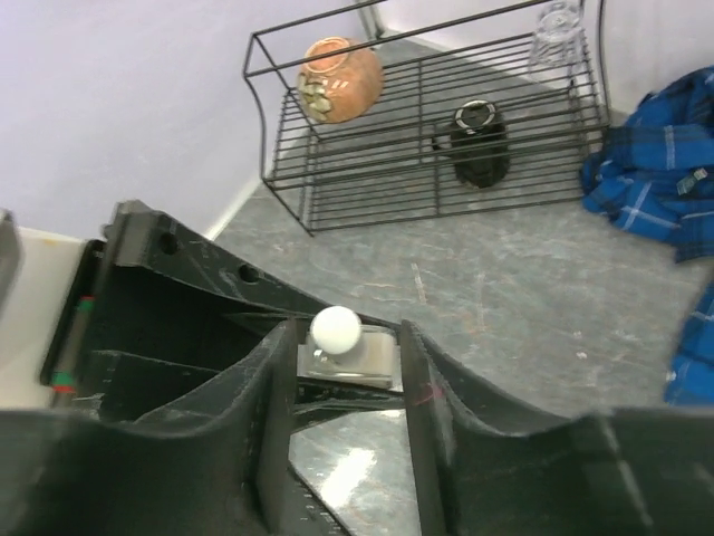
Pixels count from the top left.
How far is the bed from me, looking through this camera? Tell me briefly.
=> I can't tell, because I don't see any bed.
